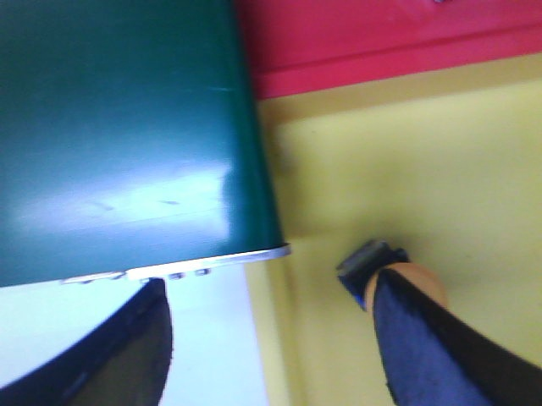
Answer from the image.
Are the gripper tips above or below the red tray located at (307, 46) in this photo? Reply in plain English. In the photo, the gripper tips are below the red tray located at (307, 46).
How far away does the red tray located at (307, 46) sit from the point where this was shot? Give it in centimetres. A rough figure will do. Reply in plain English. Relative to the camera, the red tray sits at a depth of 26 cm.
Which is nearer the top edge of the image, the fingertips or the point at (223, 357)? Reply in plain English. The fingertips are nearer the top of the image than the point at (223, 357).
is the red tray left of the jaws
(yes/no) No
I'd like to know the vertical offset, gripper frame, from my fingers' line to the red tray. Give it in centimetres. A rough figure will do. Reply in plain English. In the wrist camera image, the vertical offset of the red tray from the gripper's pointing line is 7 cm up.
